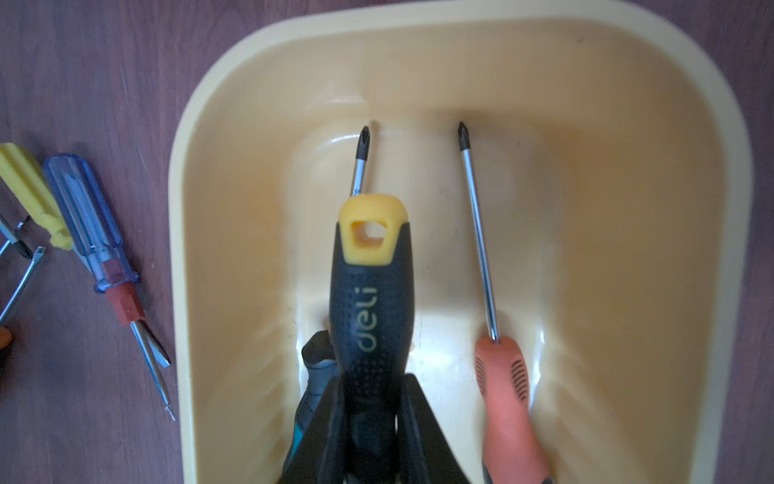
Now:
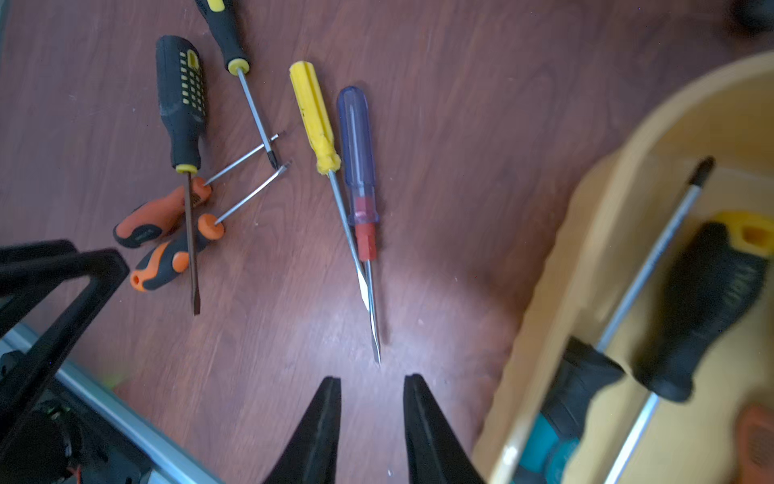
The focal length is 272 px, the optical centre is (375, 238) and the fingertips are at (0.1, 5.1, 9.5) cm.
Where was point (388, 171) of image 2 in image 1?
[135, 224]
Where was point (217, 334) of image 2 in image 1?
[45, 441]
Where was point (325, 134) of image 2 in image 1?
[49, 211]
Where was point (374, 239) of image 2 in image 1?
[135, 298]
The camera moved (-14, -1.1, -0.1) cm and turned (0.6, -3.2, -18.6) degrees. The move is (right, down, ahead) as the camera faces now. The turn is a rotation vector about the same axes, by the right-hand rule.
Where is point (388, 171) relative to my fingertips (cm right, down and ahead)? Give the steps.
Same point in image 1: (135, 224)
Lens distortion: small
With the camera's turn undone = (135, 224) rotated by (-0.6, 3.2, 18.6) degrees = (176, 157)
Shift in x = 176 - 388 = -212 px
Pixels from centre = 176 - 375 = -199 px
Depth = (focal length * move right - pixels from centre * move ahead) / shift = (272 * (-14) - (-199) * (-0.1)) / (-212) = (-3808 - 19.9) / (-212) = -3827.9 / (-212) = 18.1 cm
Right of the camera: about 0.9 cm
Down from the camera: about -4.2 cm
Offset = (right, down, depth) - fingertips = (0.9, -4.2, 18.1) - (0.1, 5.1, 9.5) = (0.8, -9.3, 8.6) cm
Is that point where the fingertips would close? no
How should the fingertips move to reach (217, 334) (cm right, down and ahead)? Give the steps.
Same point in image 1: (45, 441)
Lens distortion: small
With the camera's turn undone = (45, 441) rotated by (-0.6, 3.2, 18.6) degrees = (35, 325)
Shift in x = 35 - 217 = -182 px
Pixels from centre = 35 - 375 = -340 px
Depth = (focal length * move right - pixels from centre * move ahead) / shift = (272 * (-14) - (-340) * (-0.1)) / (-182) = (-3808 - 34) / (-182) = -3842 / (-182) = 21.1 cm
Right of the camera: about -12.2 cm
Down from the camera: about 6.9 cm
Offset = (right, down, depth) - fingertips = (-12.2, 6.9, 21.1) - (0.1, 5.1, 9.5) = (-12.3, 1.8, 11.6) cm
Is that point where the fingertips would close? no
